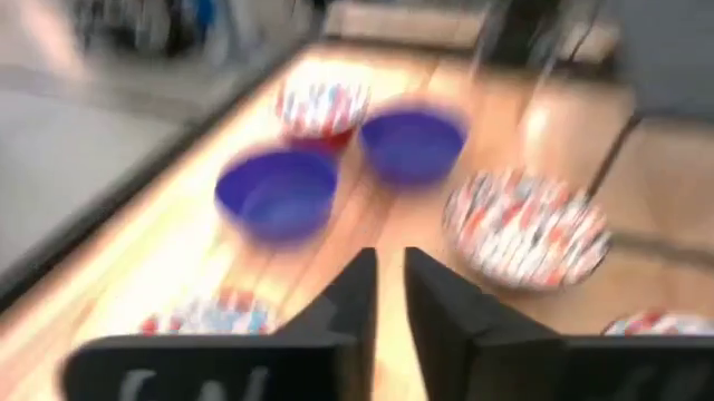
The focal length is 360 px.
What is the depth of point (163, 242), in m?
0.354
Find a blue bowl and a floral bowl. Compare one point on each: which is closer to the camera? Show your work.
Blue bowl: at (277, 195), depth: about 38.9 cm
Floral bowl: at (524, 227), depth: about 32.7 cm
Comparison: 32.7 < 38.9
Closer: floral bowl
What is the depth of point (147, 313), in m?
0.300
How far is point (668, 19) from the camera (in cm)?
33.4
